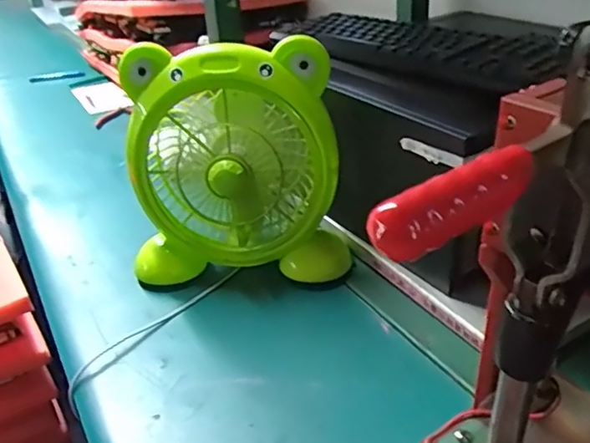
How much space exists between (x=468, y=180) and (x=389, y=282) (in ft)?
1.654

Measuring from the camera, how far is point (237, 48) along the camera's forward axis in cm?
60.7

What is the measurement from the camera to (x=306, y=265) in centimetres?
68.9

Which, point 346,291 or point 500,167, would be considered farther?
point 346,291

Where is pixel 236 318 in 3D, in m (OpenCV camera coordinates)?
(-0.065, 0.107, 0.637)

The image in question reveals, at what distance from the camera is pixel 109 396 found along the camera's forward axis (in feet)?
1.792

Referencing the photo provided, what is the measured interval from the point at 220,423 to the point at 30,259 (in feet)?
1.294

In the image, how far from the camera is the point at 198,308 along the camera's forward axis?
0.659 meters

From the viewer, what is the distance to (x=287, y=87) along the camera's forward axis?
622mm

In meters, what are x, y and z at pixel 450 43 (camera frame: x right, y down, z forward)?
(0.185, -0.212, 0.688)

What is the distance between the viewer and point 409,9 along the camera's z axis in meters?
1.009

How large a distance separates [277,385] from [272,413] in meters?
0.033

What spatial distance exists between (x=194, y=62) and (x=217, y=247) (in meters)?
0.222

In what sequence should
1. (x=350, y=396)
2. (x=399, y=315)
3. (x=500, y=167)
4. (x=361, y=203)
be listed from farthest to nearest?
(x=361, y=203) → (x=399, y=315) → (x=350, y=396) → (x=500, y=167)

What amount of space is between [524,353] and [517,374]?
10 mm

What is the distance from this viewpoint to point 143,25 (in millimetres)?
1257

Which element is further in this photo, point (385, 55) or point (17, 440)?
point (17, 440)

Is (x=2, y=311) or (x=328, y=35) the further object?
(x=328, y=35)

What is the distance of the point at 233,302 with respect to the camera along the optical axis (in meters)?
0.668

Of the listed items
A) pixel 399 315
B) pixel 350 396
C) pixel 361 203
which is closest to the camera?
pixel 350 396

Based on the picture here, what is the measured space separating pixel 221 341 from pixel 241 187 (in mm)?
169

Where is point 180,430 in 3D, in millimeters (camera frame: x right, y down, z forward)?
(-101, 182, 504)

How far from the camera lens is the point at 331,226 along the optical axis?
714 mm
